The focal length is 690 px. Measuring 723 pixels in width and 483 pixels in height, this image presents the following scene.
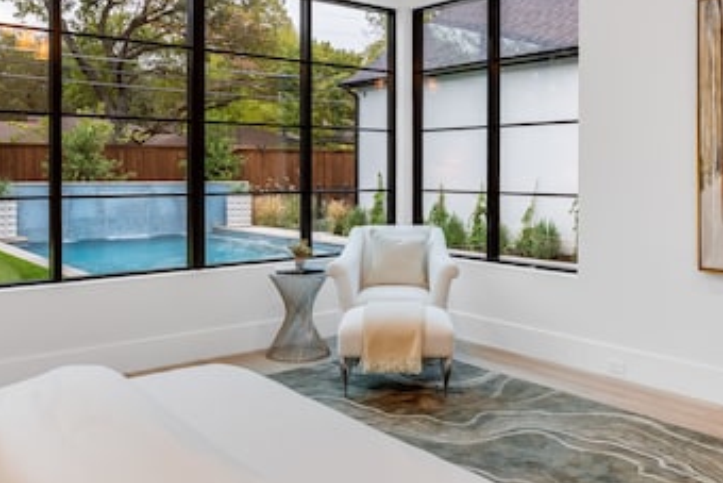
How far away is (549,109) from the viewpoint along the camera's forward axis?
462 cm

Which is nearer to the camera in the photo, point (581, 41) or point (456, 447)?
point (456, 447)

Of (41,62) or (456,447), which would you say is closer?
(456,447)

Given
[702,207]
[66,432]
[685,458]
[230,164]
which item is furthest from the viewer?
[230,164]

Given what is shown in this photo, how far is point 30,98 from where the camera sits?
4.07 metres

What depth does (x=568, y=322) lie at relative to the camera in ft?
14.6

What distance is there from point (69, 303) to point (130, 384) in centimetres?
232

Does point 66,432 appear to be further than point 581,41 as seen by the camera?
No

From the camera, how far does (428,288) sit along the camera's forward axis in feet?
14.9

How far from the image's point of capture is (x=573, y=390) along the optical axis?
156 inches

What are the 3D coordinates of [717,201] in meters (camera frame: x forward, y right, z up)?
(3.62, 1.94, 0.22)

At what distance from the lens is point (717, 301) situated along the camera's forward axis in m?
3.71

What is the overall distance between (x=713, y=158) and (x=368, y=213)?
2.73 metres

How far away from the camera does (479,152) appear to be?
5.15 meters

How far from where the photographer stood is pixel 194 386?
223 cm

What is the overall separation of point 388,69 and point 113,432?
441 centimetres

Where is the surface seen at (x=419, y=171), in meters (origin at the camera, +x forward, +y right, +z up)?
(5.60, 0.49, 0.59)

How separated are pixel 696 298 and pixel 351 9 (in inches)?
132

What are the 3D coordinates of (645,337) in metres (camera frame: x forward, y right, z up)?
(4.06, 1.69, -0.56)

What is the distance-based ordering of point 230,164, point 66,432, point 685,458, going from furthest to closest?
point 230,164
point 685,458
point 66,432

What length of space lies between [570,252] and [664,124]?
1.09 m

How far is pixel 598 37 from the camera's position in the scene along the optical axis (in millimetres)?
4141

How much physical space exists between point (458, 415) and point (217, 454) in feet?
7.13
